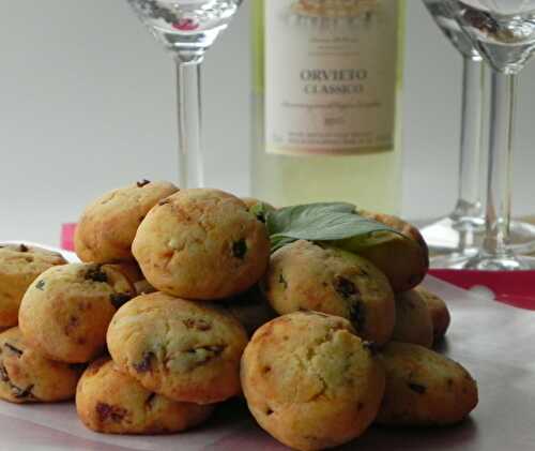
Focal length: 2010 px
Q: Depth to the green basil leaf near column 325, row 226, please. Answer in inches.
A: The green basil leaf near column 325, row 226 appears at a camera distance of 27.9 in.
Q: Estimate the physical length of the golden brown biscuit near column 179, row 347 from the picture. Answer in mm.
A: At its longest, the golden brown biscuit near column 179, row 347 measures roughly 44 mm.
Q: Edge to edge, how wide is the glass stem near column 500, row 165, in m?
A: The estimated width of the glass stem near column 500, row 165 is 0.010 m.
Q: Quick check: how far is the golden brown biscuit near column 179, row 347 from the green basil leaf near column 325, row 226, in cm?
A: The segment joining the golden brown biscuit near column 179, row 347 and the green basil leaf near column 325, row 226 has a length of 8.5 cm.
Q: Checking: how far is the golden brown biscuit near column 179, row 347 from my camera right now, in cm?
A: From where the picture was taken, the golden brown biscuit near column 179, row 347 is about 65.1 cm away.
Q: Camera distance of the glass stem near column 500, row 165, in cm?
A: From the viewpoint of this photo, the glass stem near column 500, row 165 is 95.1 cm away.
